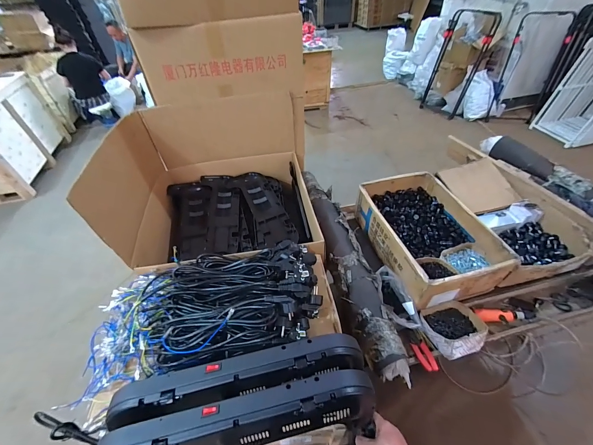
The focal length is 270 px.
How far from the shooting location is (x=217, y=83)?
941 mm

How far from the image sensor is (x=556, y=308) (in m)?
0.99

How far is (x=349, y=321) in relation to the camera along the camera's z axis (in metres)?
0.78

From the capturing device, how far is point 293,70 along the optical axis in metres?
0.96

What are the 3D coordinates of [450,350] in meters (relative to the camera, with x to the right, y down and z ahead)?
(0.461, 0.382, 0.797)

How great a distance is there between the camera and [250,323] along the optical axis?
1.793 feet

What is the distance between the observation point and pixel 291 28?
0.89 metres

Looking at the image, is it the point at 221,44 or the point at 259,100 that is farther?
the point at 259,100

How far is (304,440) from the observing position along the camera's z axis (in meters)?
0.96

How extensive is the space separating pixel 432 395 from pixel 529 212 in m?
1.02

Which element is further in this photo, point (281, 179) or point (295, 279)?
point (281, 179)

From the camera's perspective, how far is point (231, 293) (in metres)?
0.61

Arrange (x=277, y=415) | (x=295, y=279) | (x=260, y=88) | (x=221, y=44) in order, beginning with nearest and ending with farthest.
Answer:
1. (x=277, y=415)
2. (x=295, y=279)
3. (x=221, y=44)
4. (x=260, y=88)

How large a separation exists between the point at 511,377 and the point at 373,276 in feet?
3.74

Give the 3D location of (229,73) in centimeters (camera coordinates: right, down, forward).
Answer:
(-23.1, -51.5, 92.0)

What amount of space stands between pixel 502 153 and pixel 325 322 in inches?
54.12

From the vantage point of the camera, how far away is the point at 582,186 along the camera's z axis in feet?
3.65

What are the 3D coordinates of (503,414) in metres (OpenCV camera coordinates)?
(0.963, 0.895, 1.240)

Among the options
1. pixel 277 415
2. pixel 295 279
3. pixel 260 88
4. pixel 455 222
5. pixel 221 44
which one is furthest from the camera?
pixel 455 222

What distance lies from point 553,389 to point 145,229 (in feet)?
6.62

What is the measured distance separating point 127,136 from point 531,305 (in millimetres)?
1547

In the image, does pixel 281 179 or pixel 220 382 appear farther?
pixel 281 179

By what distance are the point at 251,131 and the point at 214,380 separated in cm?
92.9
